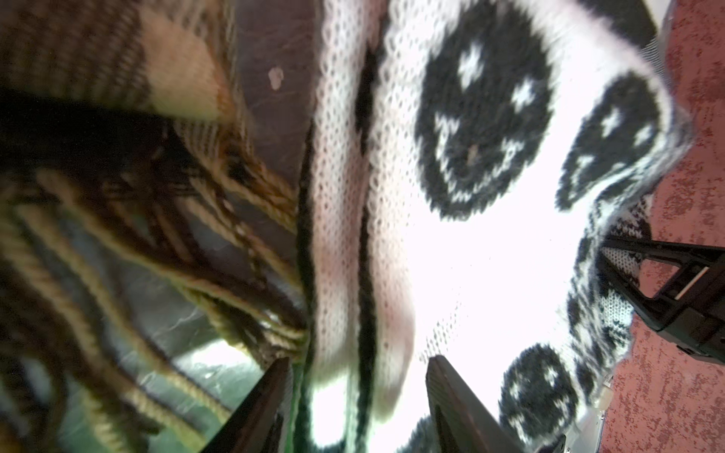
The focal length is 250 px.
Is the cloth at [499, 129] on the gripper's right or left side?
right
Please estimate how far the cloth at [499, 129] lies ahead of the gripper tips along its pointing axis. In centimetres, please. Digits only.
2.9
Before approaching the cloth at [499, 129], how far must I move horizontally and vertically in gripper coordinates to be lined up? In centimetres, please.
right: 4.8 and up: 7.6
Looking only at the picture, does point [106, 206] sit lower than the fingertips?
no
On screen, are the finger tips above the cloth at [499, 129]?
no
